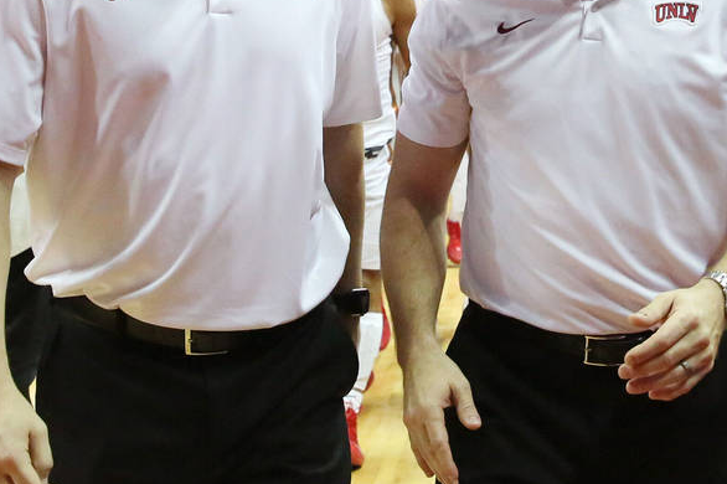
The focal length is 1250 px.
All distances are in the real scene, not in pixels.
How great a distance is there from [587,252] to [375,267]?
112 inches

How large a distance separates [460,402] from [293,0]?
672 millimetres

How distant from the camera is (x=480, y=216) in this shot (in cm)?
206

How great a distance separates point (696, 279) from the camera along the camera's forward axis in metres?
1.98

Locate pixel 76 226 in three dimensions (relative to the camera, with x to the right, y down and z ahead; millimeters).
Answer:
(-438, -23, 1886)

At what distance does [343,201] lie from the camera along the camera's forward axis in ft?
7.13

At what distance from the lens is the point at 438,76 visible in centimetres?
206

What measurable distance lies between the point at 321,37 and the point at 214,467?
0.68 m

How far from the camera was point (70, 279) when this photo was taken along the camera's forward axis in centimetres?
188

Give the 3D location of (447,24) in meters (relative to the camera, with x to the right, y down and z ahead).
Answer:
(0.14, -0.35, 2.02)

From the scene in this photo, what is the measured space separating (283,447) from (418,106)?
0.60 m

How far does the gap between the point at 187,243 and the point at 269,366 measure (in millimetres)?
231

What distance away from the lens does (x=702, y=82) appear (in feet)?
6.28

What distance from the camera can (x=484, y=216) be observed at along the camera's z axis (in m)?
2.05

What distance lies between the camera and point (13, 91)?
173 centimetres

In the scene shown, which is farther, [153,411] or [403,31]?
[403,31]

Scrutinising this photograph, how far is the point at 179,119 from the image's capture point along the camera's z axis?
5.98 feet

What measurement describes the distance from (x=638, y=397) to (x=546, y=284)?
21 centimetres

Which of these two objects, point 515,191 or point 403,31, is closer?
point 515,191

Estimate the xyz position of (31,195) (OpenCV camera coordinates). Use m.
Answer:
(-0.52, -0.07, 1.95)
